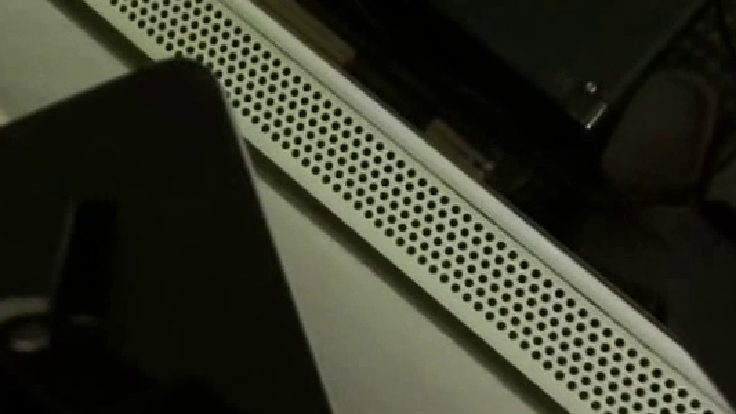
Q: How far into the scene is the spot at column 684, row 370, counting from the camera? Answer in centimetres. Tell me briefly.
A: Depth: 37.1 cm.
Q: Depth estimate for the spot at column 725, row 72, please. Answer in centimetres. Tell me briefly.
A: I'd say 122.0 cm.
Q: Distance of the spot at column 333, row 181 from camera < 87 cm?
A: yes
